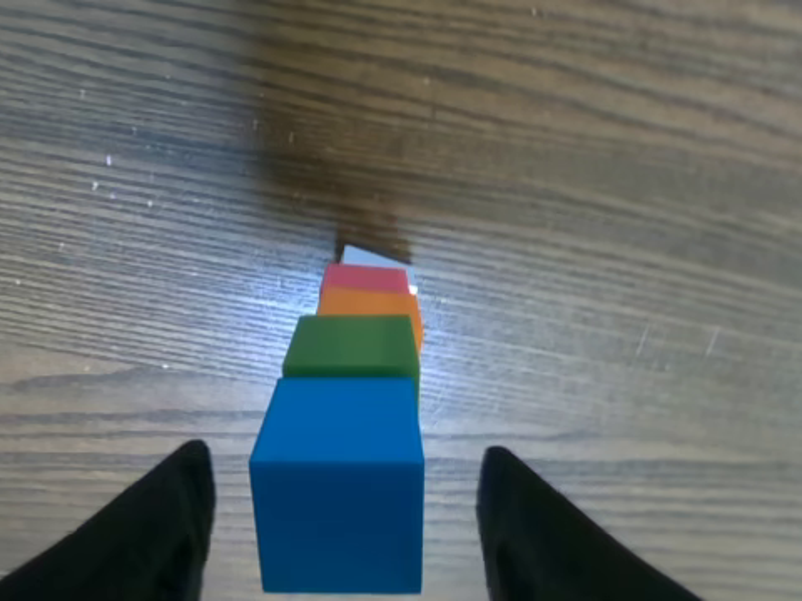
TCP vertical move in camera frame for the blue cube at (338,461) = up
